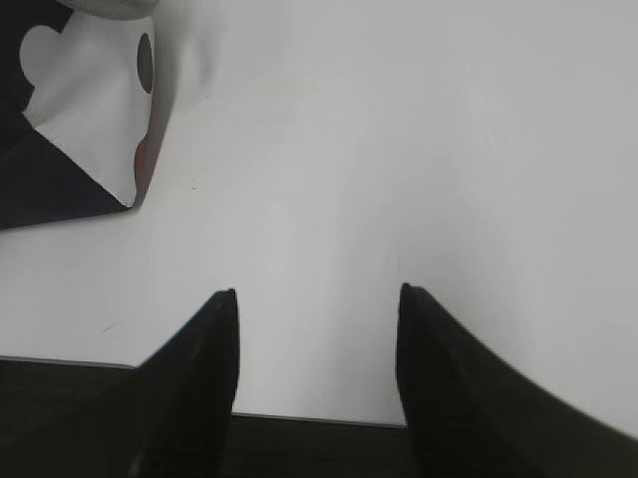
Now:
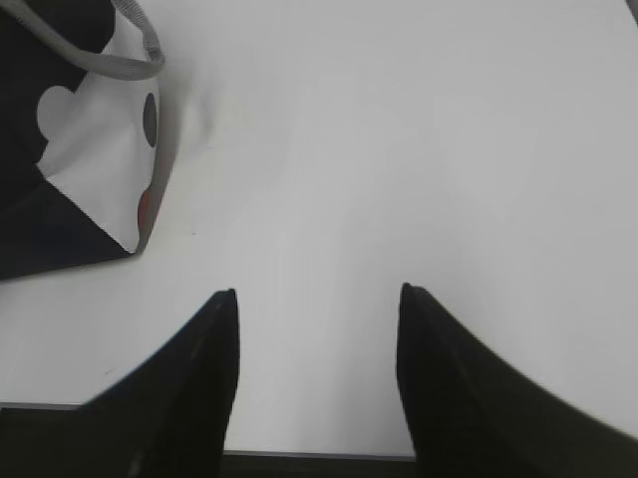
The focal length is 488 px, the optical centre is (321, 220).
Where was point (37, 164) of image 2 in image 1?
[23, 112]
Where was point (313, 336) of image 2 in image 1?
[316, 298]
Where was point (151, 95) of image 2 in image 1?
[145, 35]
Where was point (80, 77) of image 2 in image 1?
[66, 16]
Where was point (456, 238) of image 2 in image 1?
[468, 200]
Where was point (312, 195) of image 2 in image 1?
[318, 150]
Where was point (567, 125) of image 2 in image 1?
[594, 80]
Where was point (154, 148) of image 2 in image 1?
[150, 94]
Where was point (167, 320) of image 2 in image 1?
[167, 277]
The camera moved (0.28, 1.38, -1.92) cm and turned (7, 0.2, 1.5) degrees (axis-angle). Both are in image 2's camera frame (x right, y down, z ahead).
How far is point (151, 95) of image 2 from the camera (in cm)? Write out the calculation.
Same point in image 1: (145, 35)
Lens distortion: small
With the camera's turn undone = (145, 35) rotated by (-7, -0.2, -1.5) degrees = (146, 105)
Disparity in y = 105 - 95 = 10 px
Pixels from centre = 105 - 220 = -115 px
Depth = (focal length * move down - pixels from centre * move ahead) / disparity = (488 * 1.38 - (-115) * (-1.92)) / 10 = (673.44 - 220.8) / 10 = 452.64 / 10 = 45.3 cm
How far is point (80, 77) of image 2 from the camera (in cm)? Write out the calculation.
Same point in image 1: (66, 16)
Lens distortion: small
With the camera's turn undone = (66, 16) rotated by (-7, -0.2, -1.5) degrees = (70, 89)
Disparity in y = 89 - 77 = 12 px
Pixels from centre = 89 - 220 = -131 px
Depth = (focal length * move down - pixels from centre * move ahead) / disparity = (488 * 1.38 - (-131) * (-1.92)) / 12 = (673.44 - 251.52) / 12 = 421.92 / 12 = 35.2 cm
